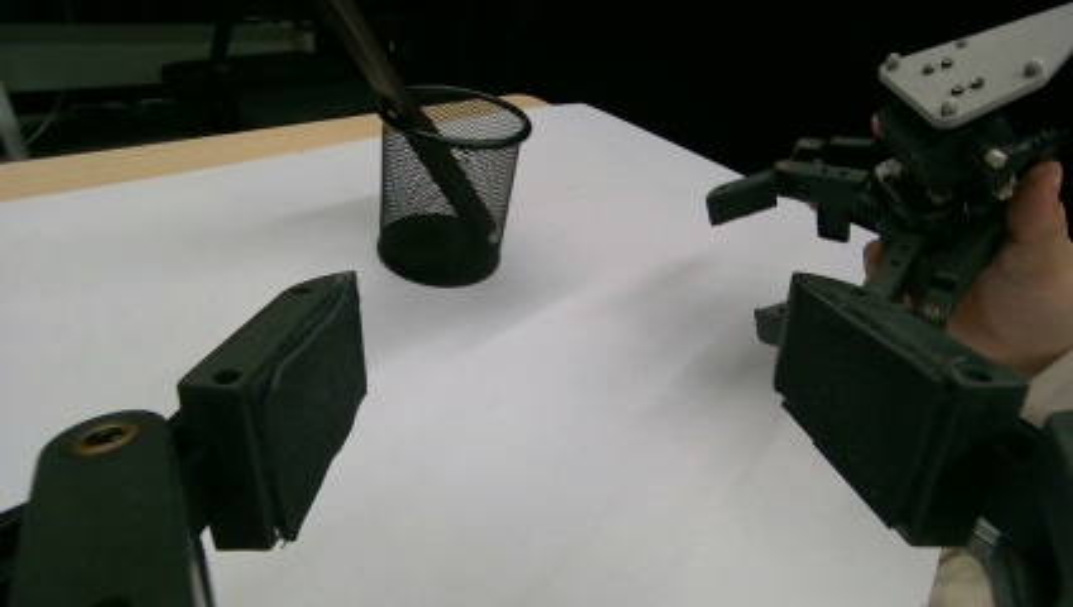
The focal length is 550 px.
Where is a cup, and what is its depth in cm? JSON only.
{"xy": [449, 163], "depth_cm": 29.7}
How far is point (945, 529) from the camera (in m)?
0.073
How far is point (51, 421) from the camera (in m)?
0.226
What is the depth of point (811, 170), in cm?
29.8
